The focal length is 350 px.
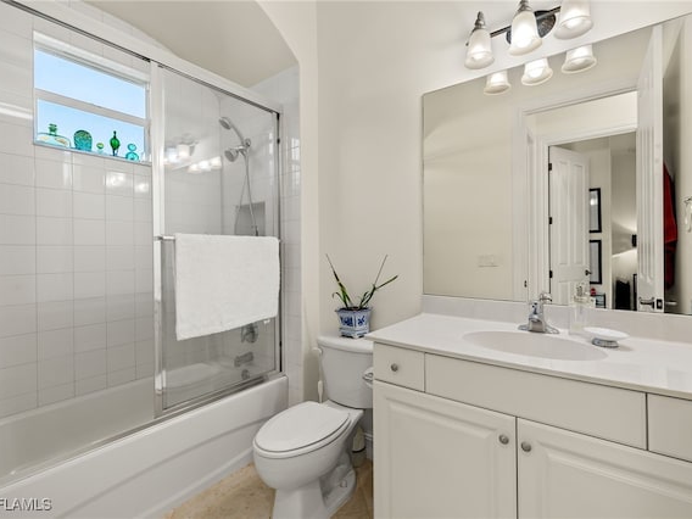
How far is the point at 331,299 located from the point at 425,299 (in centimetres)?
62

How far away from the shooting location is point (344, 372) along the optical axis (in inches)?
68.8

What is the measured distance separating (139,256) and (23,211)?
565mm

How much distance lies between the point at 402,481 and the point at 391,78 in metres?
1.80

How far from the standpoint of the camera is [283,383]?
6.83ft

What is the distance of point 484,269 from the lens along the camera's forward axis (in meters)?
1.53

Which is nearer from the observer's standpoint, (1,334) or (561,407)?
(561,407)

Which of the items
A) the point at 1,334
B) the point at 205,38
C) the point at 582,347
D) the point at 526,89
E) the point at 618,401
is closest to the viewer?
the point at 618,401

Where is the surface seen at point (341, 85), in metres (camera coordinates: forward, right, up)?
(2.02, -0.02, 1.00)

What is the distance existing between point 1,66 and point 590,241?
267 cm

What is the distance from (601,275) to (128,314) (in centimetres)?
244

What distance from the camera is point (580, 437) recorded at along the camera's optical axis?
849 millimetres

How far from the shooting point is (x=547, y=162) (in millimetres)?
1376

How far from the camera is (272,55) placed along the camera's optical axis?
2072 mm

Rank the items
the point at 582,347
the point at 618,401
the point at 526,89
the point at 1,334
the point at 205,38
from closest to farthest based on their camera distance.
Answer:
1. the point at 618,401
2. the point at 582,347
3. the point at 526,89
4. the point at 1,334
5. the point at 205,38

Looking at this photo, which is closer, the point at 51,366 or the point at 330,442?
the point at 330,442

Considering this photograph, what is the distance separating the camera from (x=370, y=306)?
75.8 inches

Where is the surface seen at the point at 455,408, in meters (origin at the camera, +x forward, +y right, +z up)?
(1.06, 0.33, -0.46)

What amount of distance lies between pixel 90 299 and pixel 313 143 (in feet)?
5.11

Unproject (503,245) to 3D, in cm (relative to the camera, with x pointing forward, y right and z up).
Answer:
(148, 68, 6)

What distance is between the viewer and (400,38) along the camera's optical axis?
69.3 inches

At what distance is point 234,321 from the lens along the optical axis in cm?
179

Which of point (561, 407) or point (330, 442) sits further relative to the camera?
point (330, 442)
